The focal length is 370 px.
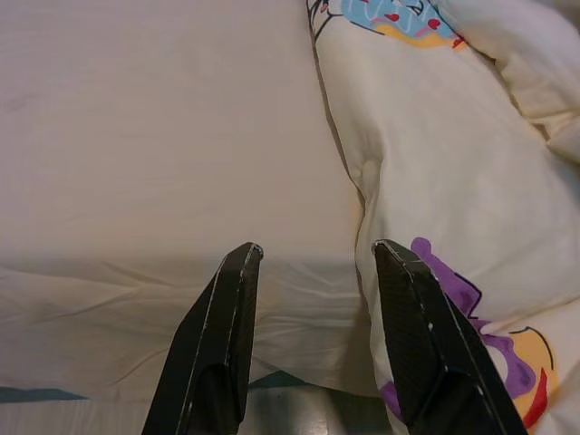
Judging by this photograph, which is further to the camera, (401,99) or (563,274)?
(401,99)

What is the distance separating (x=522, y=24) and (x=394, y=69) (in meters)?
0.118

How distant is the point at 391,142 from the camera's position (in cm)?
24.2

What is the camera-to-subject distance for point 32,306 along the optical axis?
25.4 centimetres

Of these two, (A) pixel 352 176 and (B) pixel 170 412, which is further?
(A) pixel 352 176

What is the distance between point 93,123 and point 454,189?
0.272 meters

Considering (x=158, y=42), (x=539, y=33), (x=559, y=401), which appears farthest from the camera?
(x=158, y=42)

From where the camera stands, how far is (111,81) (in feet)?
1.066

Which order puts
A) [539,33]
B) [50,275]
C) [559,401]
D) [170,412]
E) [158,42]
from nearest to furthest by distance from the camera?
[170,412] → [559,401] → [50,275] → [539,33] → [158,42]

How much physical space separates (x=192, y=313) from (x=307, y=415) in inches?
23.52

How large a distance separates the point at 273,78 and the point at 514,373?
279 millimetres

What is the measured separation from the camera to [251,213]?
9.90 inches

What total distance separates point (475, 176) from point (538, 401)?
0.131 m

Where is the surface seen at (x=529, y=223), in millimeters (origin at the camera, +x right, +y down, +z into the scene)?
(144, 3, 227)

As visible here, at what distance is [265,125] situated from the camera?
0.295 m

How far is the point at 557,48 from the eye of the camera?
28.2cm

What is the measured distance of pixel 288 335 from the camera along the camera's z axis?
29.4cm

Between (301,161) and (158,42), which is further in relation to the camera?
(158,42)

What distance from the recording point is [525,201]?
0.769 ft

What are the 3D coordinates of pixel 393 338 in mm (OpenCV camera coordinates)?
(25, 30, 94)

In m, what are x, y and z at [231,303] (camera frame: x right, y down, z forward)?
(-0.013, 0.018, 0.079)

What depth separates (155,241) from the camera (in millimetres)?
243

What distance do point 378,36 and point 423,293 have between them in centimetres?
28.7
